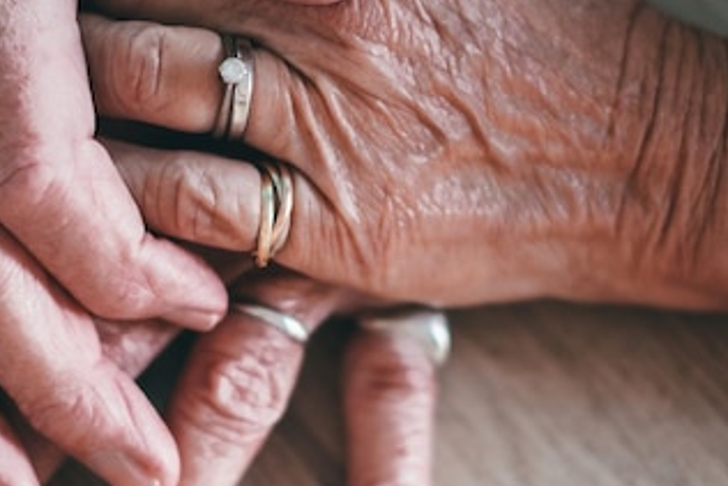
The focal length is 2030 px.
From one end to the other, the stacked ring at (x=273, y=210) is roughly 2.0 cm.
The object referred to as the silver ring at (x=236, y=88) is roughly 2.0 cm long.
In this image, the depth of the stacked ring at (x=273, y=210) is roughly 39.6 cm.
